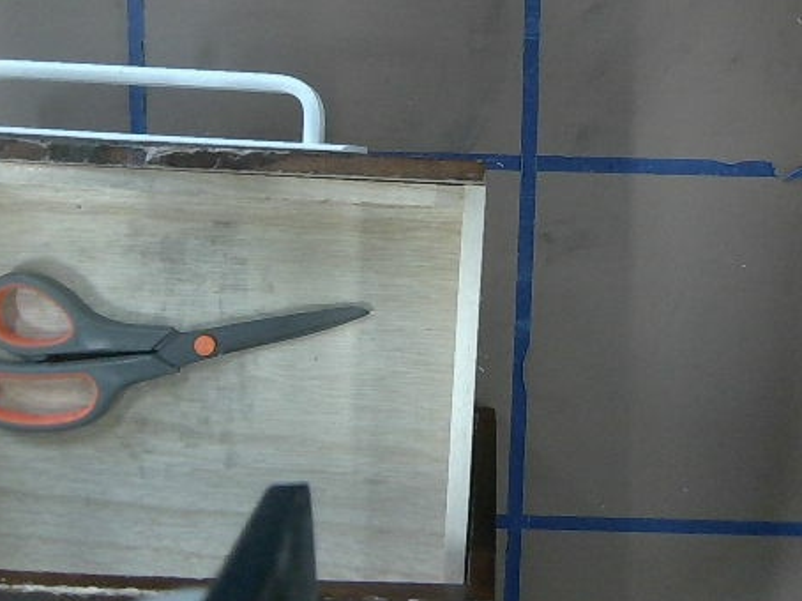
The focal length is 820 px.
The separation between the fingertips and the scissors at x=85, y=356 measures 31.3 centimetres.
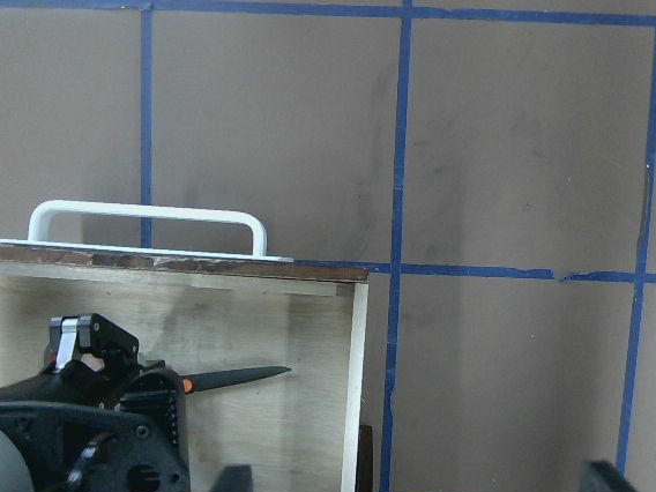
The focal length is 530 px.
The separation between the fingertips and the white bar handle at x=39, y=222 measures 42.3 centimetres.
